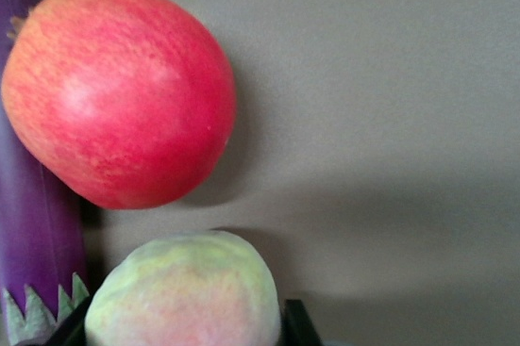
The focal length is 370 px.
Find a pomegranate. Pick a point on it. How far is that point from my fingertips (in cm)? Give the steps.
Where the fingertips would meet: pixel (196, 311), depth ≈ 16.4 cm
Pomegranate: pixel (118, 83), depth ≈ 9.8 cm
Ahead = object depth - fingertip depth = 9.8 - 16.4 = -6.6 cm
Right of the fingertips ≈ -1.7 cm
Down from the fingertips ≈ -8.5 cm
Distance = √(ahead² + right² + down²) = √((-6.6)² + (-1.7)² + (-8.5)²) = 10.9 cm
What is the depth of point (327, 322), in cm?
16.1
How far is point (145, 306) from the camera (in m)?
0.12
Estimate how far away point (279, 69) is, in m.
0.16
